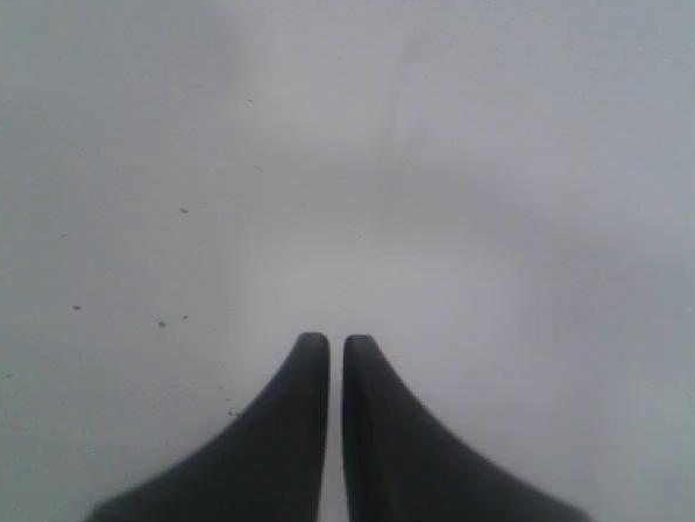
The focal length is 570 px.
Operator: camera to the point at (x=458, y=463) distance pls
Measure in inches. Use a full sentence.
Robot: From the viewpoint of this photo, the point at (x=458, y=463) is 2.8 inches away.
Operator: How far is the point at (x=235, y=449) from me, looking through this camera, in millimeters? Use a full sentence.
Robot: The distance between the lens and the point at (x=235, y=449) is 72 millimeters.
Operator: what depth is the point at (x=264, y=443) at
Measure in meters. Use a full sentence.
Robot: The z-distance from the camera to the point at (x=264, y=443) is 0.074 meters.
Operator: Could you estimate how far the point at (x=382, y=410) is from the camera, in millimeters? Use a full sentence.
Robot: The range from the camera to the point at (x=382, y=410) is 85 millimeters.
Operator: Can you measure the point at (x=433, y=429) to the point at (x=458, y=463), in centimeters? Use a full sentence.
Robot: From the point at (x=433, y=429) to the point at (x=458, y=463) it is 1.1 centimeters.
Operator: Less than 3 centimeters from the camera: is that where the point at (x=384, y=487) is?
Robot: No
